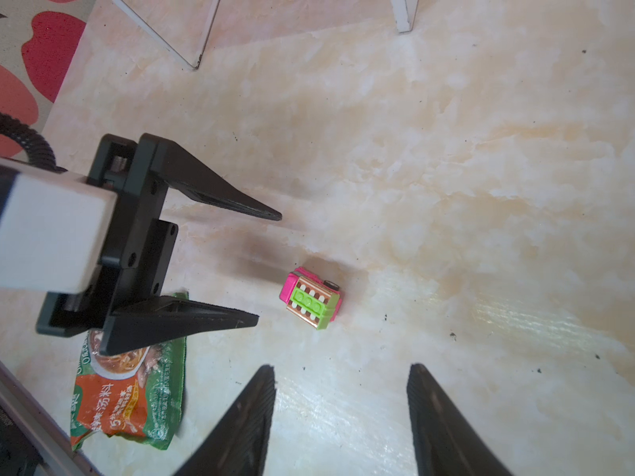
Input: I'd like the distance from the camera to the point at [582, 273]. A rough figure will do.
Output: 0.14 meters from the camera.
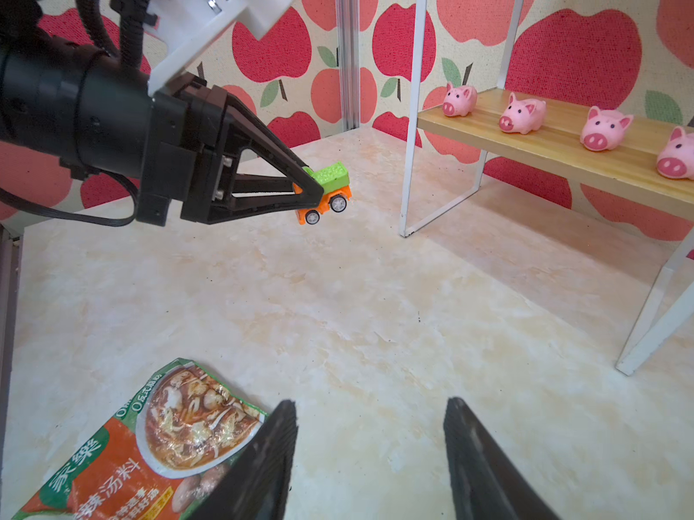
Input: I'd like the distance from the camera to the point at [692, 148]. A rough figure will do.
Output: 0.19 meters from the camera.
